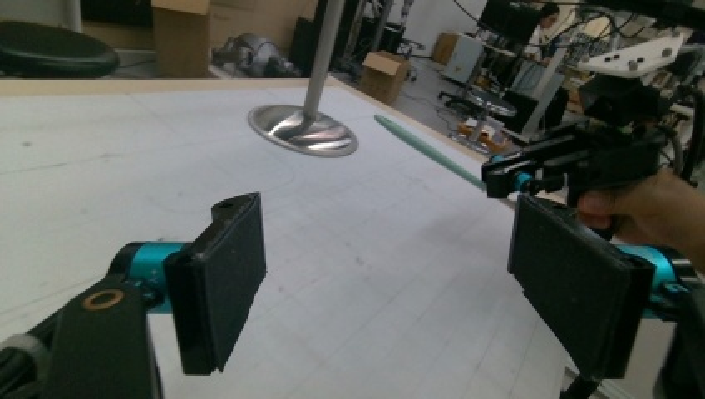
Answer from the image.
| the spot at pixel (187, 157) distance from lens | 34.0 cm |
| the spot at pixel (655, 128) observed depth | 26.5 cm |
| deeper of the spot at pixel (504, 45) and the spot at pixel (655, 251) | The spot at pixel (504, 45) |
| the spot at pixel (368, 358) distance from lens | 21.7 cm |
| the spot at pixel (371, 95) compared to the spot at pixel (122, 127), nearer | The spot at pixel (122, 127) |
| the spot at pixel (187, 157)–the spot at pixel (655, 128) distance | 38.9 cm |
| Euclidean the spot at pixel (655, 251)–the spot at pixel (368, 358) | 17.5 cm |
